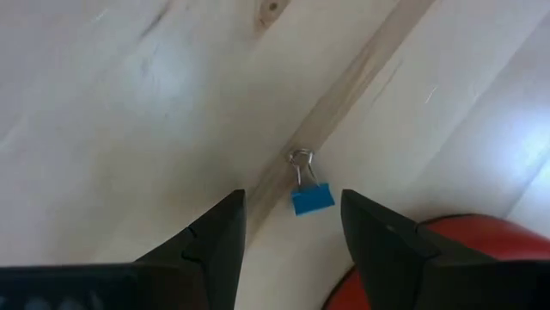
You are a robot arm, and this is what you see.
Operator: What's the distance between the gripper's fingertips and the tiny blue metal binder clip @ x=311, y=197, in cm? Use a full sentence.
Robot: Right now, the tiny blue metal binder clip @ x=311, y=197 is 0.6 centimeters from the gripper tips.
